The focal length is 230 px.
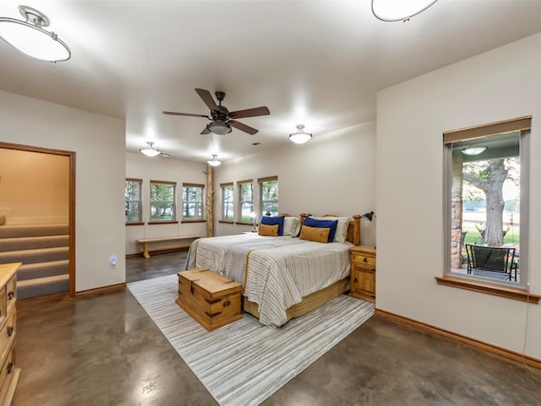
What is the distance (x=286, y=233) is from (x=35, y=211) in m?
5.56

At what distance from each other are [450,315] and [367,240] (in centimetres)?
168

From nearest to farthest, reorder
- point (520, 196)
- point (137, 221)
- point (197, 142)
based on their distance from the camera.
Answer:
point (520, 196), point (197, 142), point (137, 221)

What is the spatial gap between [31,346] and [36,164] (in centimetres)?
464

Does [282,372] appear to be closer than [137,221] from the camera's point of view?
Yes

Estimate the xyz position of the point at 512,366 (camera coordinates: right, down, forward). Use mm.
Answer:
(2044, 1389, 2033)

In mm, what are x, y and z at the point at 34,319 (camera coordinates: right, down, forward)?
(-2818, 1384, 2636)

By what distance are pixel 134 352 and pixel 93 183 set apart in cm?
267

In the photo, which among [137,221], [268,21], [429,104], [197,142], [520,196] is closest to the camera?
[268,21]

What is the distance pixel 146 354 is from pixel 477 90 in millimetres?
4016

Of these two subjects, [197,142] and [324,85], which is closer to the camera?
[324,85]

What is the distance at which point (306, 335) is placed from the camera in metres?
2.44

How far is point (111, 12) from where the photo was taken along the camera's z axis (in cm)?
167

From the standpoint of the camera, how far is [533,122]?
2060mm

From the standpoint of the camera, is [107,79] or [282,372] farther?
[107,79]

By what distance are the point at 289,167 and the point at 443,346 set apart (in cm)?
402

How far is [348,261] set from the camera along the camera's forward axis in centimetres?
360

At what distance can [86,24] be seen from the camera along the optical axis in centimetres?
177

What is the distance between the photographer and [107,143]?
11.9 feet

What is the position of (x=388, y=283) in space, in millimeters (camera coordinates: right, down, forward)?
(1441, 995, 2887)

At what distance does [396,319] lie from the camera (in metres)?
2.78

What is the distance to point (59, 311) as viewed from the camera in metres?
2.83

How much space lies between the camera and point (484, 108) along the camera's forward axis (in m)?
2.29
